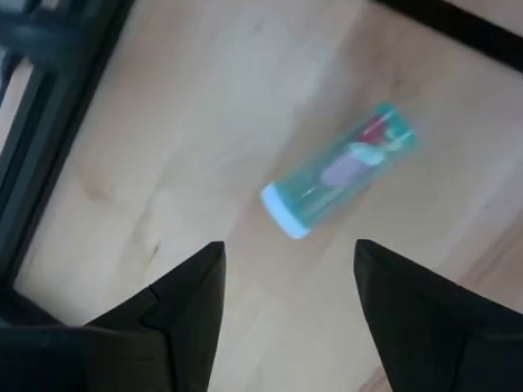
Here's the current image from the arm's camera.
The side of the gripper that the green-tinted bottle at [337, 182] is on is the right.
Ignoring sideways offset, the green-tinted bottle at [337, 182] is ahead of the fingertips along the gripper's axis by 2 inches.
